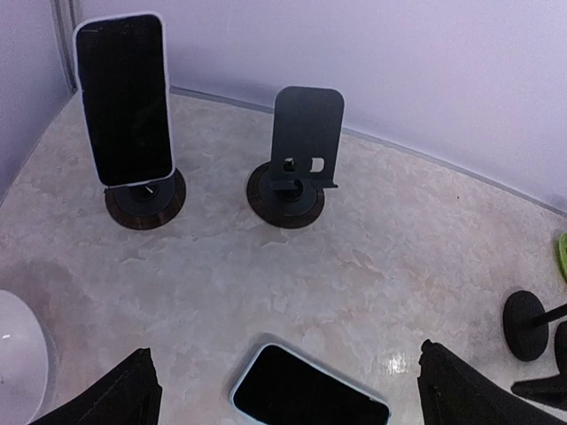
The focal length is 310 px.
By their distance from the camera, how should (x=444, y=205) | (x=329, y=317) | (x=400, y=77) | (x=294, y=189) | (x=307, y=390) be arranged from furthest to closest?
(x=444, y=205)
(x=400, y=77)
(x=294, y=189)
(x=329, y=317)
(x=307, y=390)

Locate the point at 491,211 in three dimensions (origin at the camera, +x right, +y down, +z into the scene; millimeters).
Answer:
(360, -3, 463)

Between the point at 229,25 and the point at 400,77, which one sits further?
the point at 400,77

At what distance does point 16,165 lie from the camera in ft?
1.075

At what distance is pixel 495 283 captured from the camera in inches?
15.14

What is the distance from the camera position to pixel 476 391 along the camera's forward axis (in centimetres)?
6.0

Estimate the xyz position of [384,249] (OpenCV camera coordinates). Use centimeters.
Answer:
(12.3, 4.4, 36.7)

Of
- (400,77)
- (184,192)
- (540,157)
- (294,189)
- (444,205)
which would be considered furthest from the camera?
(540,157)

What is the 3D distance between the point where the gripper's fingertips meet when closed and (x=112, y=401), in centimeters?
5.6

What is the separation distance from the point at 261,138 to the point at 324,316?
0.790 feet

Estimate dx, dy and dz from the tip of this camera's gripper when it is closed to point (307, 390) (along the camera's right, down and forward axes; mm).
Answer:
(20, 110, 159)

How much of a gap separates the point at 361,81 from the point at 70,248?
42.8 cm

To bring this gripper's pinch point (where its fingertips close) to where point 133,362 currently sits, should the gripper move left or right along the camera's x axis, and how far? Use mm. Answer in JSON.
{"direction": "left", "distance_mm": 47}

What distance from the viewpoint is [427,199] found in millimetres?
431

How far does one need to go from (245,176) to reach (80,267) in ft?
0.708

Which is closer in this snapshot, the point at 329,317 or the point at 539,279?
the point at 329,317

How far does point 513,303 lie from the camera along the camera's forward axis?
14.20 inches

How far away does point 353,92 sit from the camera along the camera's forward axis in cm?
43.3

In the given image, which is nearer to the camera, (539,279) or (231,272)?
(231,272)

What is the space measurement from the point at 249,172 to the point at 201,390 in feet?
0.821

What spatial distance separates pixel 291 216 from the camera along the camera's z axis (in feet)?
1.147

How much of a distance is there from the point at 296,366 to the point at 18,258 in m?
0.311

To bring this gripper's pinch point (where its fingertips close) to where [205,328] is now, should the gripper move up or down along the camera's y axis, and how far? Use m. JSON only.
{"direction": "down", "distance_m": 0.058}

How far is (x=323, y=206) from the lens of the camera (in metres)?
0.375

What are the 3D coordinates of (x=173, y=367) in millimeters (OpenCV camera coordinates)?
(-100, 139, 247)

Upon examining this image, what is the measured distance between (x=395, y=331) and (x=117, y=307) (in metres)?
0.290

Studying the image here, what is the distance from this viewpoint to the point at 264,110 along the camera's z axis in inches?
18.24
